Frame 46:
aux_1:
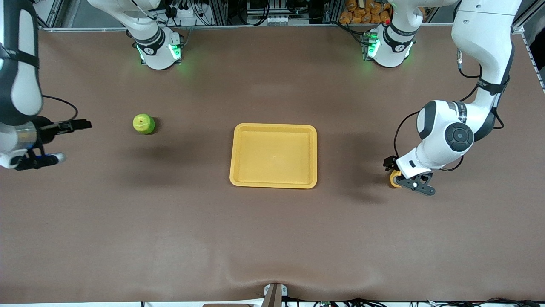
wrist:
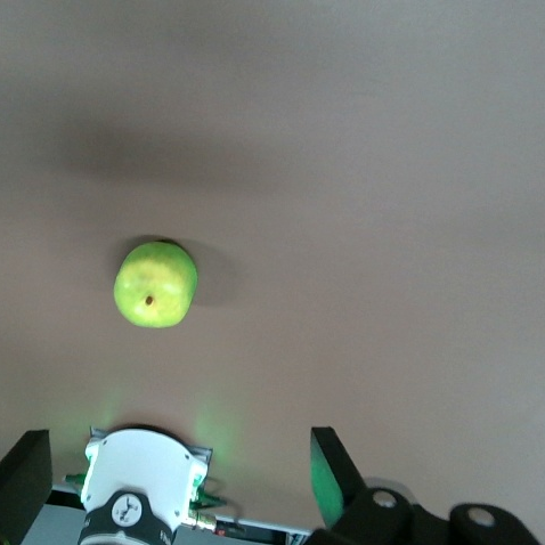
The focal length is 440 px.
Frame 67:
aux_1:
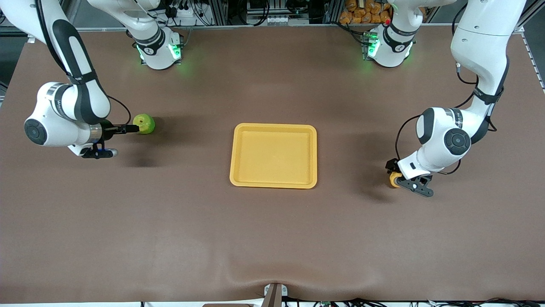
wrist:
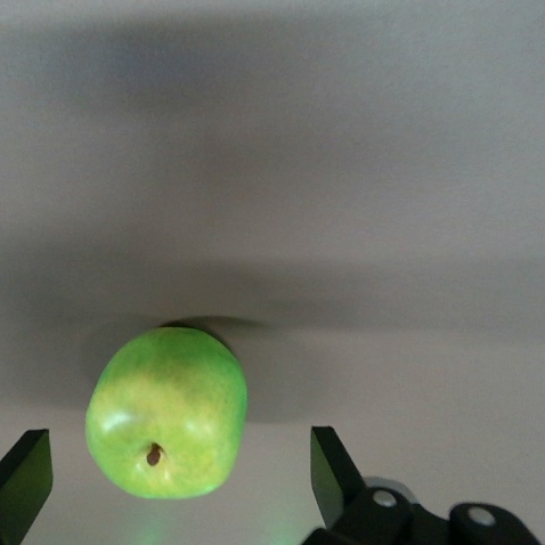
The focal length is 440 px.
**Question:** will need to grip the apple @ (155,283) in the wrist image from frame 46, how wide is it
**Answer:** Maybe 0.077 meters.

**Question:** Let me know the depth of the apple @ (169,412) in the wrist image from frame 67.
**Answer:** Close to 0.193 meters.

